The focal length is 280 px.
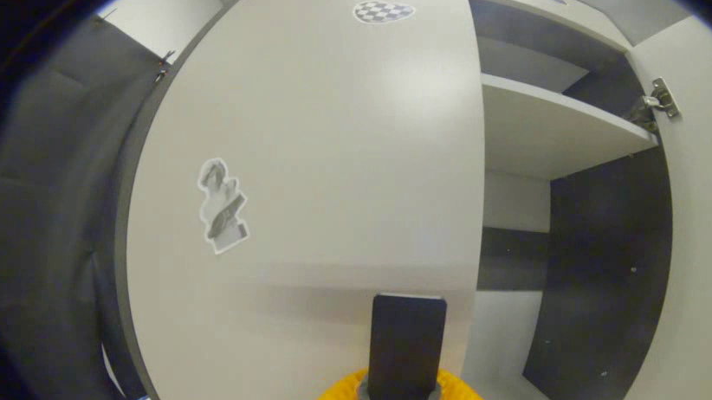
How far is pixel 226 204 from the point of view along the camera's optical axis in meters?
0.17

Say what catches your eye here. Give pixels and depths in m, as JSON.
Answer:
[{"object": "shelf", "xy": [551, 125], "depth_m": 0.257}, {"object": "sticker", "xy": [222, 204], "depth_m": 0.170}]

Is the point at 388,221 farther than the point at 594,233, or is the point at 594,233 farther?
the point at 594,233

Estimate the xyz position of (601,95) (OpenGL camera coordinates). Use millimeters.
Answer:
(372, 215, -279)

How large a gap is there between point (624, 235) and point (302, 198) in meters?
0.40

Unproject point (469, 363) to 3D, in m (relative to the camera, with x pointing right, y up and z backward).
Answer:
(0.216, -0.359, -0.418)

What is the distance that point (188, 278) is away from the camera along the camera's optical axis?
16.3 centimetres

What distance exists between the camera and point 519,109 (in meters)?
0.24

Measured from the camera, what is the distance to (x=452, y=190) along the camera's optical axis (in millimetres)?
162

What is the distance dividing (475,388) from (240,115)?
1.977 ft

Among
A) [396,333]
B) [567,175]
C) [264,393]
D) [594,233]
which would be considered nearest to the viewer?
[396,333]

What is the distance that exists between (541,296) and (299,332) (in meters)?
0.50

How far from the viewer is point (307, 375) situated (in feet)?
0.48

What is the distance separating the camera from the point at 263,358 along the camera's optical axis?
0.15m

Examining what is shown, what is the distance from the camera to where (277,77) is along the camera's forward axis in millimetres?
184

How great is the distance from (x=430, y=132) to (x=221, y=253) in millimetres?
161

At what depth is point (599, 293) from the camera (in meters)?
0.27

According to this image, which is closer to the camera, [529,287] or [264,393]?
[264,393]
